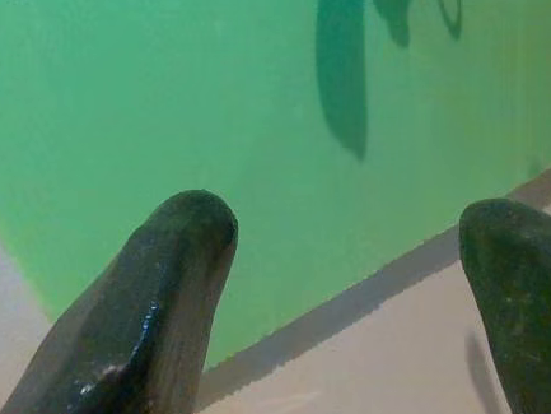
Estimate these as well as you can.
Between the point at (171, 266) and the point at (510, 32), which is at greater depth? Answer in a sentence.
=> It would be the point at (510, 32).
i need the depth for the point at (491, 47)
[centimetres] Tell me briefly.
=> Roughly 28.4 centimeters from the viewpoint.
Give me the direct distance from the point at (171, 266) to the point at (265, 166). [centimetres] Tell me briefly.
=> Roughly 18.1 centimeters in a straight line.
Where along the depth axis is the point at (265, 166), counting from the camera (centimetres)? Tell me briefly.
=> Around 25.1 centimeters.
